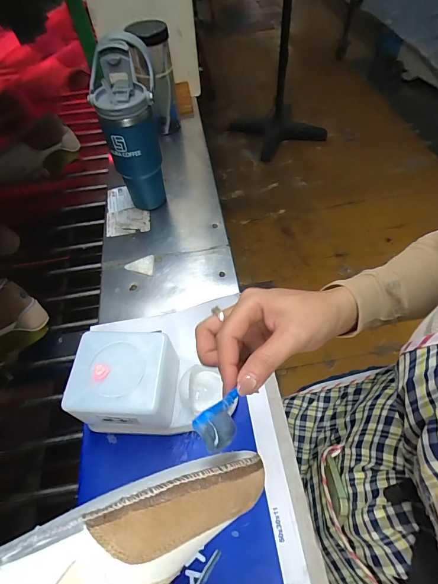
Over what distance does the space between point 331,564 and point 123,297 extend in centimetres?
45.4

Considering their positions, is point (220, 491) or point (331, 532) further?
point (331, 532)

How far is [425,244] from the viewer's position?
0.364 meters

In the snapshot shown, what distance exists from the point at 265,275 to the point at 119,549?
54.77 inches

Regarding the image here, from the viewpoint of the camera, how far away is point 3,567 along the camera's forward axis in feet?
0.593

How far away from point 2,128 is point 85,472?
3.379 feet

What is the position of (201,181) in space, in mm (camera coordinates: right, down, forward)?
(-39, -244, 728)

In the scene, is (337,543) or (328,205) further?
(328,205)

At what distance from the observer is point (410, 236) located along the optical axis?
5.472 ft

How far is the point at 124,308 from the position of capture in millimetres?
550

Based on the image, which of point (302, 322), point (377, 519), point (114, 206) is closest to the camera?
point (302, 322)

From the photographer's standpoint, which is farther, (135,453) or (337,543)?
(135,453)

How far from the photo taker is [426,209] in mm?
1759

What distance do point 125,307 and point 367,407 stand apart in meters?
0.385

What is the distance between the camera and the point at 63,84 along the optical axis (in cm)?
106.7

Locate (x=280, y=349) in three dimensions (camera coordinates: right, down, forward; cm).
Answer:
(4.5, 4.2, 24.1)

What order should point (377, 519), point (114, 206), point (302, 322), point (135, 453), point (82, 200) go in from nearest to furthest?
point (302, 322) → point (377, 519) → point (135, 453) → point (114, 206) → point (82, 200)

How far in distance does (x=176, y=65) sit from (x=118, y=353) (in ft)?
2.790

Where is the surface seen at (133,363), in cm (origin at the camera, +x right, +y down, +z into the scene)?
(-9.8, 8.2, 37.7)

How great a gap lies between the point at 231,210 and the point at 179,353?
1.409 m

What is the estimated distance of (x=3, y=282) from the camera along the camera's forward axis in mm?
492

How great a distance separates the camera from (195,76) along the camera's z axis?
93.5 cm

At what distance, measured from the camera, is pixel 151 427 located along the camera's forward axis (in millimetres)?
405
